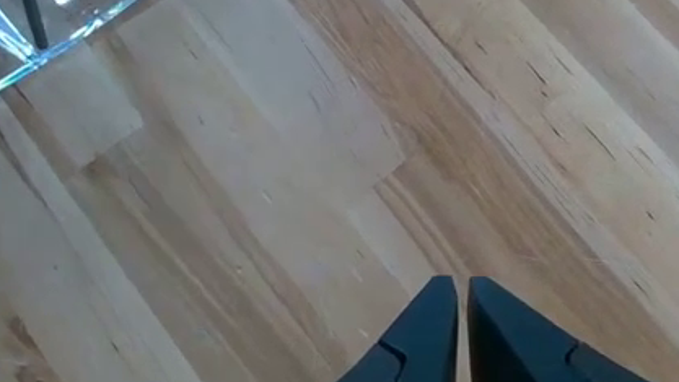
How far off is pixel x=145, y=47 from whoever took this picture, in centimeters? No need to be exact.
27
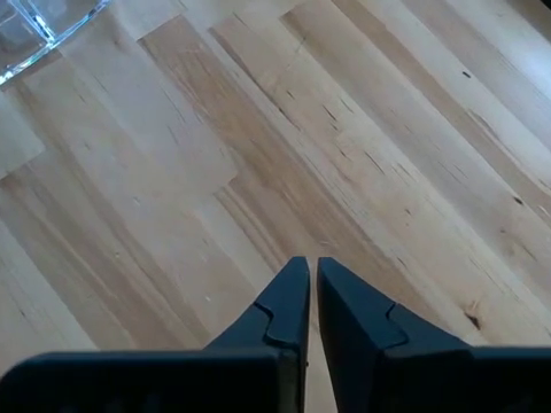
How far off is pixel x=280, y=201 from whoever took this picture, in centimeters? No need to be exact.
24
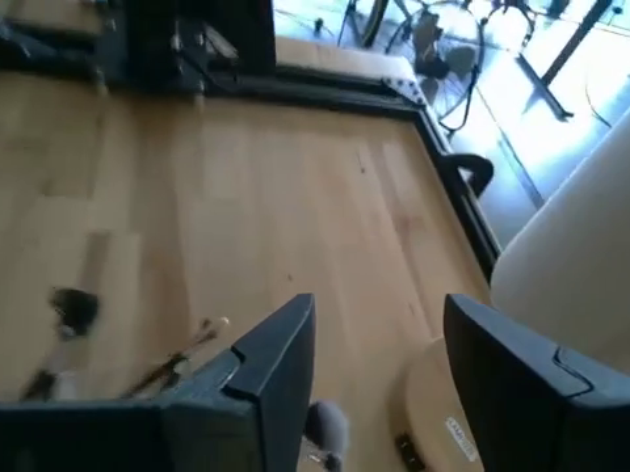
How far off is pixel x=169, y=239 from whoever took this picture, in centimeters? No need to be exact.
41
